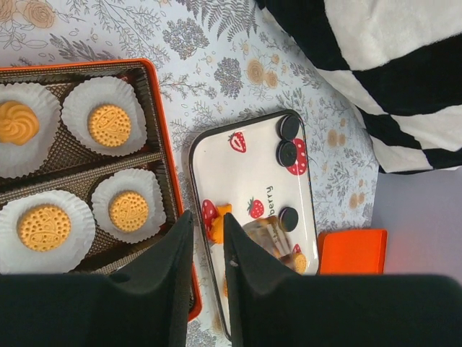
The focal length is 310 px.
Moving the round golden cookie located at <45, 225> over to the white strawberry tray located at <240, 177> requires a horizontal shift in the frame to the right.
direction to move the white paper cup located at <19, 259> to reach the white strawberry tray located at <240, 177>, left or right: right
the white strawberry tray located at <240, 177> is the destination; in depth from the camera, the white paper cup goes farther
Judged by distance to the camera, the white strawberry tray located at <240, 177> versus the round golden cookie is farther.
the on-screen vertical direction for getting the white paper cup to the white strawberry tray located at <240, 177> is up
